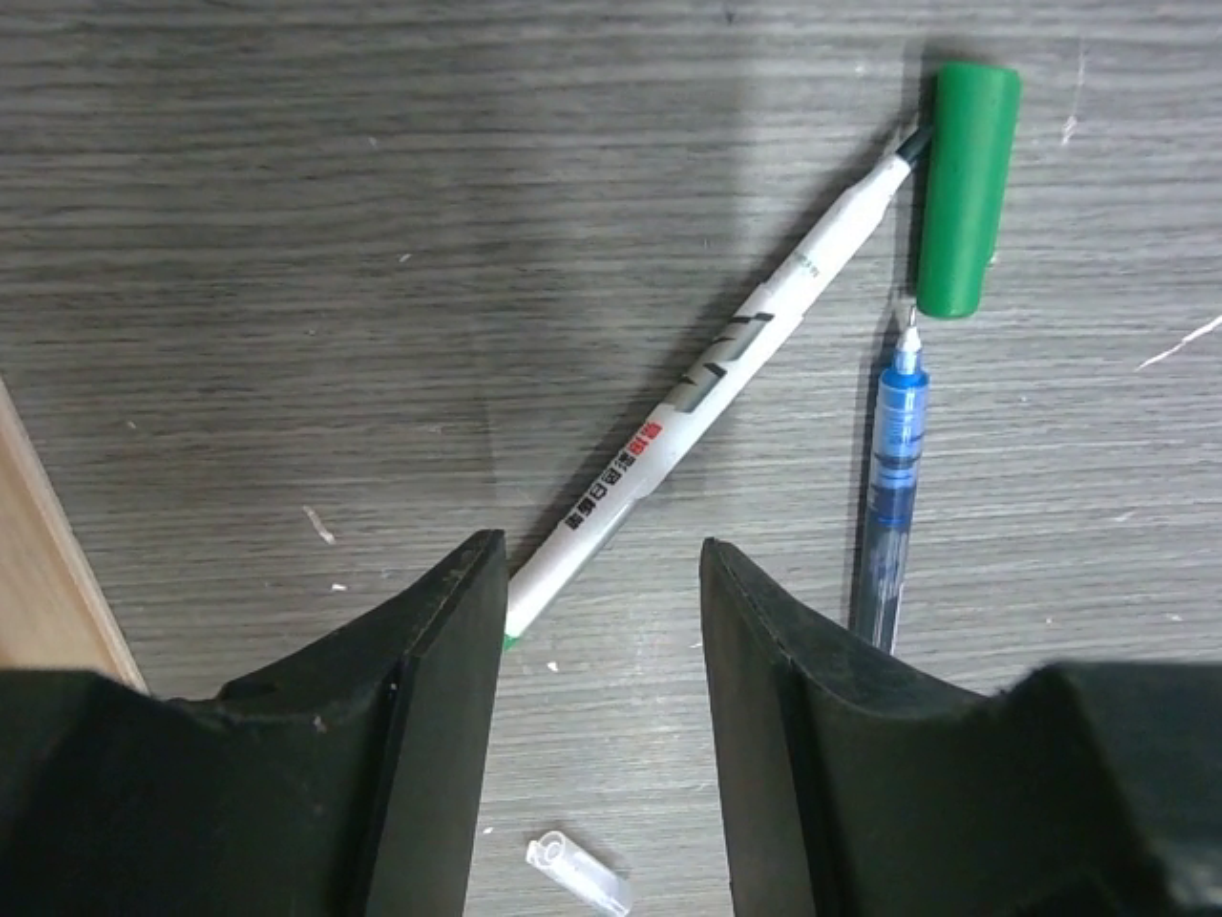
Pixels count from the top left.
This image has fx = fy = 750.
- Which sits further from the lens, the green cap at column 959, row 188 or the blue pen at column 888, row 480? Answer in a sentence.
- Given the blue pen at column 888, row 480 and the green cap at column 959, row 188, the farther one from the lens is the blue pen.
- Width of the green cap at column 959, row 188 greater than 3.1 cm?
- no
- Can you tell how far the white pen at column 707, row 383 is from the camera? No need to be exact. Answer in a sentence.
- The distance from the camera to the white pen at column 707, row 383 is 0.14 m.
